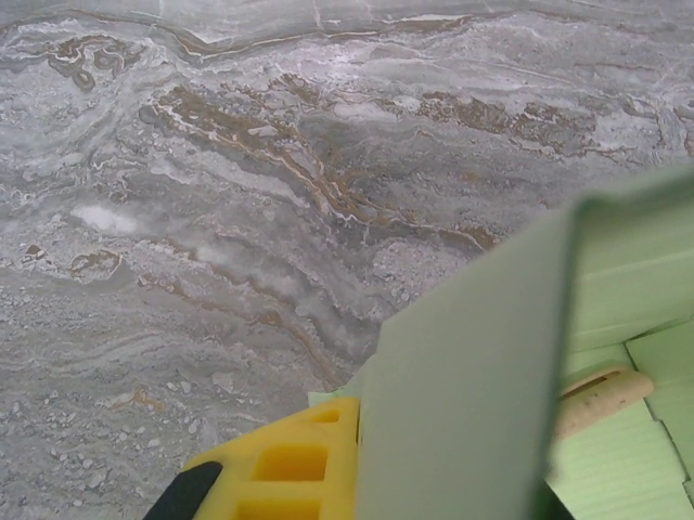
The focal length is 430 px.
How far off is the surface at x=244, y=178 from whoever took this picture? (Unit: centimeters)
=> Around 23.2 cm.
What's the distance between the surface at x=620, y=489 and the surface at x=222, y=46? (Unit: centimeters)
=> Around 31.3 cm.
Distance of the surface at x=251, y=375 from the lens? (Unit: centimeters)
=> Around 18.6 cm.
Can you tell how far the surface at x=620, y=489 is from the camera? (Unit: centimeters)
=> Around 14.8 cm.
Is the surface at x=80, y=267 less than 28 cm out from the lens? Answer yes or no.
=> Yes.
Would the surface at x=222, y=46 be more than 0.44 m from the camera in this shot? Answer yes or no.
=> No.
